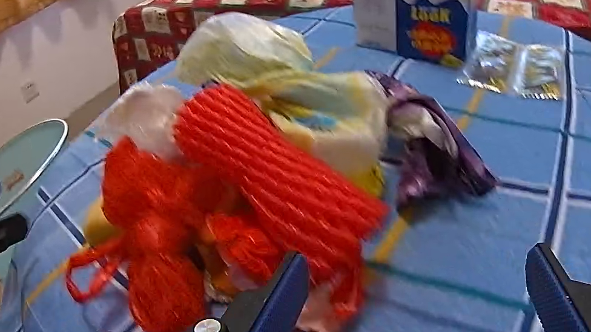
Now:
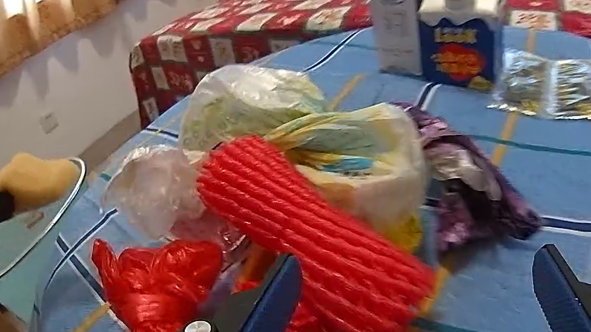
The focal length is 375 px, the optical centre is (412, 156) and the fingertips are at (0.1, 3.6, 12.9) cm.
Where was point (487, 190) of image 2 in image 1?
[447, 147]
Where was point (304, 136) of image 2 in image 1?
[285, 87]
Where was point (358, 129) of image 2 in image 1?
[332, 89]
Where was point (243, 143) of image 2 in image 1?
[222, 89]
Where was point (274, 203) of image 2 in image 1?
[242, 143]
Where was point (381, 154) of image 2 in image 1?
[349, 116]
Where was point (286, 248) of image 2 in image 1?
[249, 184]
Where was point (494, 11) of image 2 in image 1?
out of view
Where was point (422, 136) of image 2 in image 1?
[390, 99]
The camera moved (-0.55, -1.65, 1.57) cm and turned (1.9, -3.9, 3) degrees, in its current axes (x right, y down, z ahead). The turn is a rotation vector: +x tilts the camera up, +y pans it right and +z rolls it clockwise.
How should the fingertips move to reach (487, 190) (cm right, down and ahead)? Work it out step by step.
In image 1: (447, 147)
Lens distortion: small
With the camera's turn undone = (447, 147) rotated by (-1.9, 3.9, -3) degrees = (473, 157)
Disparity in y = 157 - 190 = -33 px
Pixels from centre = 157 - 156 = 1 px
Depth = (focal length * move down - pixels from centre * move ahead) / disparity = (375 * (-1.65) - 1 * 1.57) / (-33) = (-618.75 - 1.57) / (-33) = -620.32 / (-33) = 18.8 cm
Right of the camera = (x - centre x) * depth / focal length = (487 - 412) * 18.8 / 375 = 3.8 cm
Down from the camera = (y - centre y) * depth / focal length = (190 - 156) * 18.8 / 375 = 1.7 cm
From the fingertips = (right, down, depth) - fingertips = (3.8, 1.7, 18.8) - (0.1, 3.6, 12.9) = (3.7, -1.9, 5.9) cm
If I closed now, would that point be between the fingertips? no
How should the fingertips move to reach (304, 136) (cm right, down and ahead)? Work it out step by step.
In image 1: (285, 87)
Lens distortion: too large to triangulate
Depth ≈ 18.5 cm
Right of the camera ≈ -5.5 cm
Down from the camera ≈ -1.0 cm
From the fingertips = (right, down, depth) - fingertips = (-5.5, -1.0, 18.5) - (0.1, 3.6, 12.9) = (-5.6, -4.6, 5.6) cm
If I closed now, would that point be between the fingertips? no
